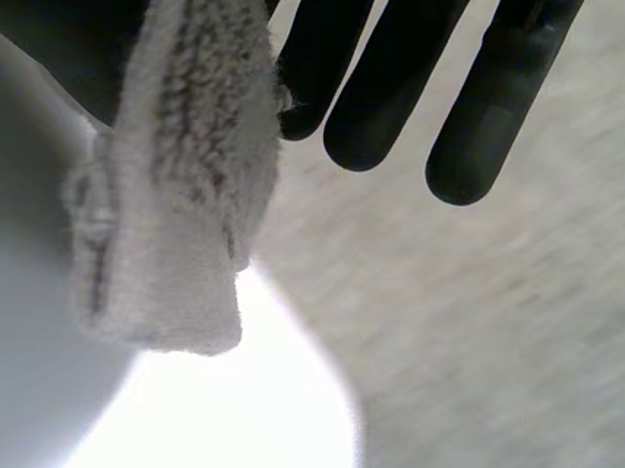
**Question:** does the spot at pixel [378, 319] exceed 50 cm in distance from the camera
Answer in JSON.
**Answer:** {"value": true}

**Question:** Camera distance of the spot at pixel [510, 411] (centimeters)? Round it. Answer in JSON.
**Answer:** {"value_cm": 63}

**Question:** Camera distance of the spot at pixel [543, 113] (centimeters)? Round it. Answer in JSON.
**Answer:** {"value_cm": 53}

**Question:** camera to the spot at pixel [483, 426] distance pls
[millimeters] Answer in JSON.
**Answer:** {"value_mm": 635}

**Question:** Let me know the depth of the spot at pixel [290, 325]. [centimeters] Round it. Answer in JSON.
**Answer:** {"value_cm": 59}

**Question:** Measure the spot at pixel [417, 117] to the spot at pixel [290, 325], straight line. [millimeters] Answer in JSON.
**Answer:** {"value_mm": 240}

